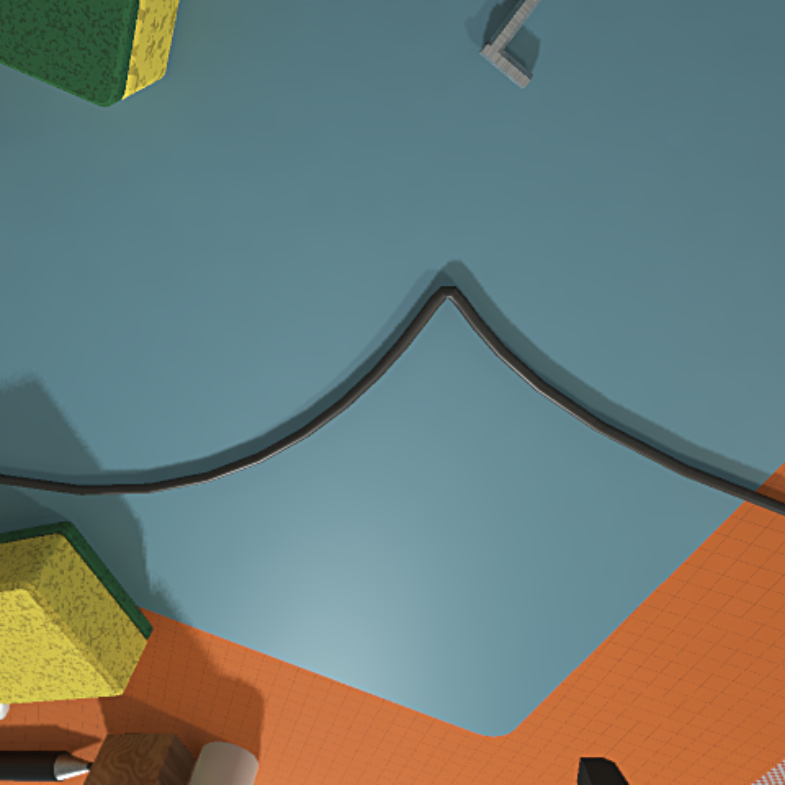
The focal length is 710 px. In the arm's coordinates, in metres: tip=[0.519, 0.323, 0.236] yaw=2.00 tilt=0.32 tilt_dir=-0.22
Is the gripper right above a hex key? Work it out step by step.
Hex key: pixel (502, 38)
Spot straight below the gripper: (399, 289)
Gap right in the picture ≈ 0.022 m
Gap up in the picture ≈ 0.065 m
Picture right, in the arm's axes = (cos(yaw), sin(yaw)) = (cos(2.00), sin(2.00)) = (-0.416, 0.909)
Picture up, in the arm's axes = (-sin(yaw), cos(yaw)) = (-0.909, -0.416)
Move = gap right * picture right + gap up * picture up = 0.022 * (-0.416, 0.909) + 0.065 * (-0.909, -0.416) = (-0.068, -0.007) m
New position = tip + move = (0.519, 0.323) + (-0.068, -0.007) = (0.451, 0.316) m
Distance to move = sqrt((-0.068)^2 + (-0.007)^2) = 0.068 m
Lined up (within 0.02 m)? 0.068 >= 0.02, so no
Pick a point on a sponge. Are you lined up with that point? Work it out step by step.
Sponge: pixel (2, 619)
Spot straight below the gripper: (399, 289)
Gap right in the picture ≈ -0.144 m
Gap up in the picture ≈ -0.133 m
Picture right, in the arm's axes = (cos(yaw), sin(yaw)) = (cos(2.00), sin(2.00)) = (-0.416, 0.909)
Picture up, in the arm's axes = (-sin(yaw), cos(yaw)) = (-0.909, -0.416)
Move = gap right * picture right + gap up * picture up = -0.144 * (-0.416, 0.909) + (-0.133) * (-0.909, -0.416) = (0.181, -0.076) m
New position = tip + move = (0.519, 0.323) + (0.181, -0.076) = (0.700, 0.247) m
Distance to move = sqrt(0.181^2 + (-0.076)^2) = 0.196 m
Lined up (within 0.02 m)? 0.196 >= 0.02, so no
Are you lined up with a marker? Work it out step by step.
Marker: pixel (4, 764)
Spot straight below the gripper: (399, 289)
Gap right in the picture ≈ -0.212 m
Gap up in the picture ≈ -0.307 m
Picture right, in the arm's axes = (cos(yaw), sin(yaw)) = (cos(2.00), sin(2.00)) = (-0.416, 0.909)
Picture up, in the arm's axes = (-sin(yaw), cos(yaw)) = (-0.909, -0.416)
Move = gap right * picture right + gap up * picture up = -0.212 * (-0.416, 0.909) + (-0.307) * (-0.909, -0.416) = (0.367, -0.065) m
New position = tip + move = (0.519, 0.323) + (0.367, -0.065) = (0.886, 0.258) m
Distance to move = sqrt(0.367^2 + (-0.065)^2) = 0.373 m
Lined up (within 0.02 m)? 0.373 >= 0.02, so no
